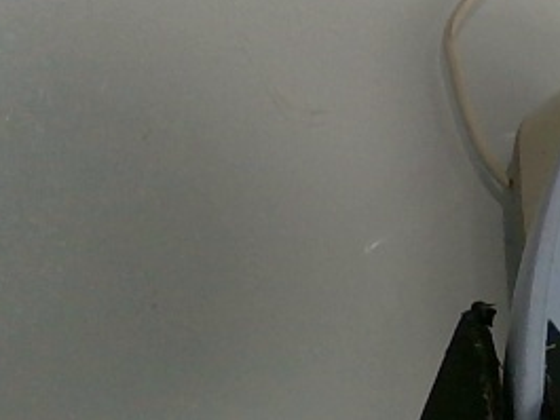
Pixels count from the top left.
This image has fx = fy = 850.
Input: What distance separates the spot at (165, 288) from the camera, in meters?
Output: 0.385m.
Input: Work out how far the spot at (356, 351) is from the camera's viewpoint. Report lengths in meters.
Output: 0.406m.
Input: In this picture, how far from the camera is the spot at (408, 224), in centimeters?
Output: 44.5cm.
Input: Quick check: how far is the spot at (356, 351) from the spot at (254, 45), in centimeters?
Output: 17.0cm.
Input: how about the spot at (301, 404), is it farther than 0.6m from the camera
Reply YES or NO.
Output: NO.
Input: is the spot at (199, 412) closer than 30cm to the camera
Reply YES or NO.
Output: NO.
